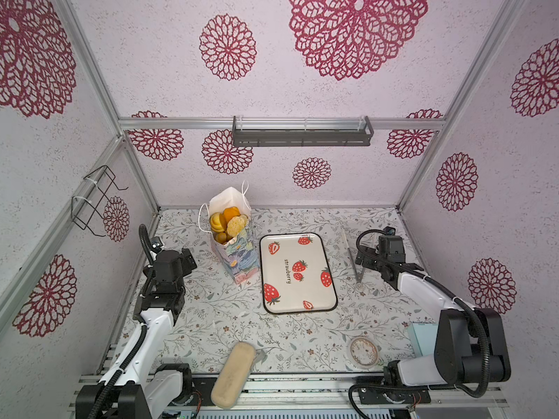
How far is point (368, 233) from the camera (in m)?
0.81
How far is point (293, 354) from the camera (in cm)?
82.8
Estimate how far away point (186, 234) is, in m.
1.14
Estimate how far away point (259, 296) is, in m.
0.95
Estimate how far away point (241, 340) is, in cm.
85.4
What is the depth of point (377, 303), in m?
0.94
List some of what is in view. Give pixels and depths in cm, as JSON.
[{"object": "beige long baguette loaf", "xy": [239, 359], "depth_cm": 79.2}, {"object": "round tape roll", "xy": [363, 352], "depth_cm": 83.2}]
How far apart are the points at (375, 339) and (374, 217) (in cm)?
57.0
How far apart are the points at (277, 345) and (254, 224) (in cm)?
53.0
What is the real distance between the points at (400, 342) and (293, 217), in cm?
64.3
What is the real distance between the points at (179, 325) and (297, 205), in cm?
74.9
